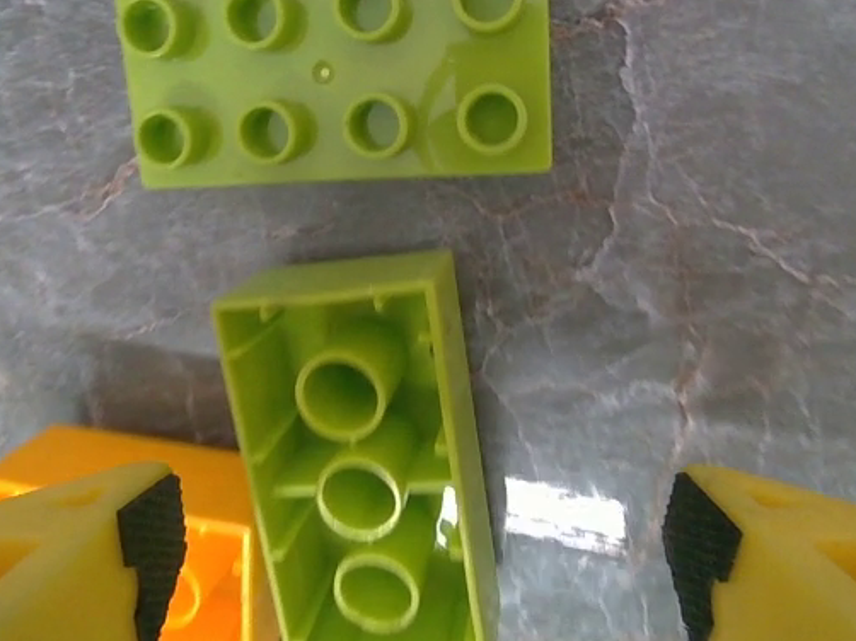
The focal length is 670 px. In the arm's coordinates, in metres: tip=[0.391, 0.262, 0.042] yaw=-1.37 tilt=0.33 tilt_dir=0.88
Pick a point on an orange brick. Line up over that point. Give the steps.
Orange brick: at (212, 479)
Going straight down, the gripper lands at: (427, 484)
Offset right in the image ≈ -0.037 m
Offset up in the image ≈ -0.006 m
Image right, in the arm's axes = (cos(yaw), sin(yaw)) = (cos(-1.37), sin(-1.37)) = (0.199, -0.980)
Image up, in the arm's axes = (-sin(yaw), cos(yaw)) = (0.980, 0.199)
Move = offset right × image right + offset up × image up = -0.037 × (0.199, -0.980) + (-0.006) × (0.980, 0.199) = (-0.013, 0.035) m
New position = tip + move = (0.391, 0.262) + (-0.013, 0.035) = (0.378, 0.297) m
Length of the move = √((-0.013)² + 0.035²) = 0.037 m
Lined up already (within 0.02 m)? 0.037 ≥ 0.02, so no
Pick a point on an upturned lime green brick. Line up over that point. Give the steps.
Upturned lime green brick: at (355, 473)
Going straight down, the gripper lands at: (427, 484)
Offset right in the image ≈ -0.011 m
Offset up in the image ≈ -0.001 m
Image right, in the arm's axes = (cos(yaw), sin(yaw)) = (cos(-1.37), sin(-1.37)) = (0.199, -0.980)
Image up, in the arm's axes = (-sin(yaw), cos(yaw)) = (0.980, 0.199)
Move = offset right × image right + offset up × image up = -0.011 × (0.199, -0.980) + (-0.001) × (0.980, 0.199) = (-0.003, 0.011) m
New position = tip + move = (0.391, 0.262) + (-0.003, 0.011) = (0.388, 0.273) m
Length of the move = √((-0.003)² + 0.011²) = 0.011 m
Lined up already (within 0.02 m)? 0.011 < 0.02, so yes
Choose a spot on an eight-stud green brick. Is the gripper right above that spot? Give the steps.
Eight-stud green brick: at (333, 60)
Going straight down, the gripper lands at: (427, 484)
Offset right in the image ≈ -0.016 m
Offset up in the image ≈ 0.059 m
Image right, in the arm's axes = (cos(yaw), sin(yaw)) = (cos(-1.37), sin(-1.37)) = (0.199, -0.980)
Image up, in the arm's axes = (-sin(yaw), cos(yaw)) = (0.980, 0.199)
Move = offset right × image right + offset up × image up = -0.016 × (0.199, -0.980) + 0.059 × (0.980, 0.199) = (0.055, 0.027) m
New position = tip + move = (0.391, 0.262) + (0.055, 0.027) = (0.446, 0.289) m
Length of the move = √(0.055² + 0.027²) = 0.061 m
Lined up (within 0.02 m)? 0.061 ≥ 0.02, so no
